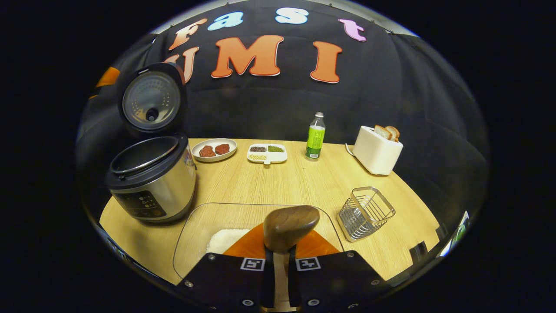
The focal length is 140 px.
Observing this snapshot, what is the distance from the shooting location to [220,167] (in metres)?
0.469

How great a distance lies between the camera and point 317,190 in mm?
383

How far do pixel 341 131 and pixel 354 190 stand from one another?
1.955ft

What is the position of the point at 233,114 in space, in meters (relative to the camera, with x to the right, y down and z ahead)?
(-0.245, -0.269, 0.691)

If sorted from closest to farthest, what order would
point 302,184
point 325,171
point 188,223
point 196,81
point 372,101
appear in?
point 188,223, point 302,184, point 325,171, point 196,81, point 372,101

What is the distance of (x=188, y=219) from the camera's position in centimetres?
24.4

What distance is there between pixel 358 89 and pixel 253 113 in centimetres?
61.5

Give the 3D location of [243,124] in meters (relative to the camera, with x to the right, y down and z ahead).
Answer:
(-0.194, -0.211, 0.725)

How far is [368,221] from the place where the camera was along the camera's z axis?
0.177 metres

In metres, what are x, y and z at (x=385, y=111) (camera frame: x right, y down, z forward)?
(0.683, -0.347, 0.651)

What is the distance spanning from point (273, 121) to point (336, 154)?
1.229 ft

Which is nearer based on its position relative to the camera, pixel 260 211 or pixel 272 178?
pixel 260 211

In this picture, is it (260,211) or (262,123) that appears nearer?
(260,211)

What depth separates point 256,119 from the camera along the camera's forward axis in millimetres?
710

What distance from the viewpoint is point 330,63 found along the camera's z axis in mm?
534

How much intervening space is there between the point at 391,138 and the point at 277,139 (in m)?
0.581

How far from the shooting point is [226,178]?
0.416 metres

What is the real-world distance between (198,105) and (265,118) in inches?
15.63

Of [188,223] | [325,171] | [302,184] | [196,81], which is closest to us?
[188,223]

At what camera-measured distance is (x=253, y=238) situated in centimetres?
10.1

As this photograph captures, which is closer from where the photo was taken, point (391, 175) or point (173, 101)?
point (173, 101)

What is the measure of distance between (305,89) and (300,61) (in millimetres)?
187

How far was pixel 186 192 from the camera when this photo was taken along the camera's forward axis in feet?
0.824
